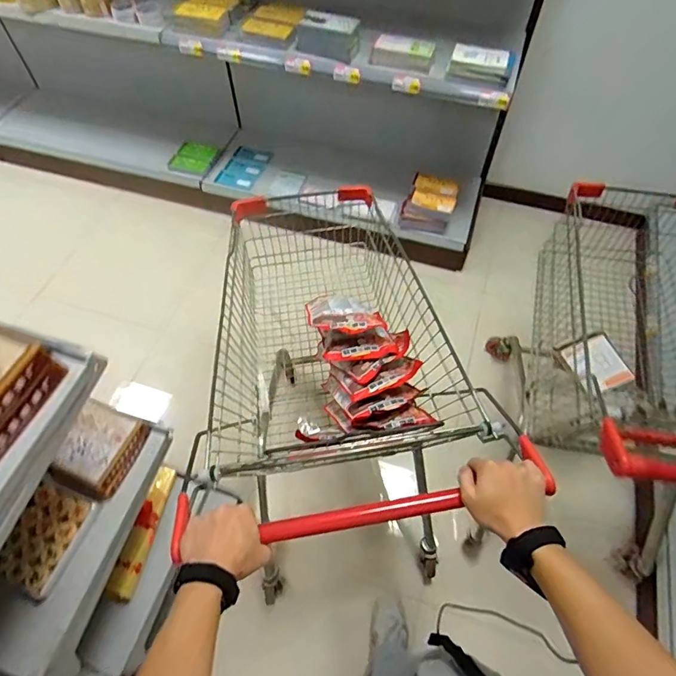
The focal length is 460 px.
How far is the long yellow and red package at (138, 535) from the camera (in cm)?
99.1
